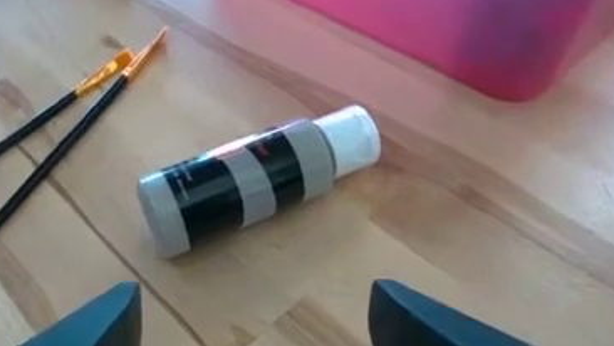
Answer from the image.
Of pixel <296, 73> and pixel <378, 264>, which lies nearer to the camera?
Pixel <378, 264> is closest.
Depth to pixel <381, 46>, please.
Roughly 316 millimeters.
how far pixel <376, 212> from pixel <499, 293>
The distance is about 56 millimeters.
Which is further into the scene, pixel <376, 212> or pixel <275, 343>?
My answer is pixel <376, 212>.
Depth of pixel <499, 293> from the viewer?
Somewhere near 213 millimeters.
